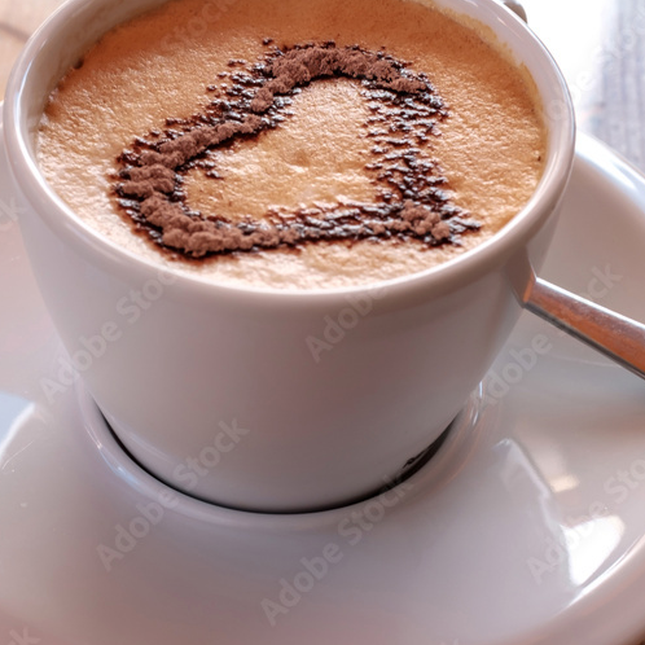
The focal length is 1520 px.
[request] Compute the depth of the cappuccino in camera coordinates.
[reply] 0.265 meters
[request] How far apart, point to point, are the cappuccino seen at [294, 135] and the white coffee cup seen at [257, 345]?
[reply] 0.054 meters
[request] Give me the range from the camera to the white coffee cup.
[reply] 0.225 meters
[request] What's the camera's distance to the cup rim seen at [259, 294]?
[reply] 0.221 meters
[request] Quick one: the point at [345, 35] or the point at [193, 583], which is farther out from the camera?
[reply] The point at [345, 35]
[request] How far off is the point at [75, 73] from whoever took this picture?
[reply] 0.275 meters
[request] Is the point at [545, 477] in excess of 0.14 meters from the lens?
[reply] Yep
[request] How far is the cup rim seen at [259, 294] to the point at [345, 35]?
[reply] 0.085 meters
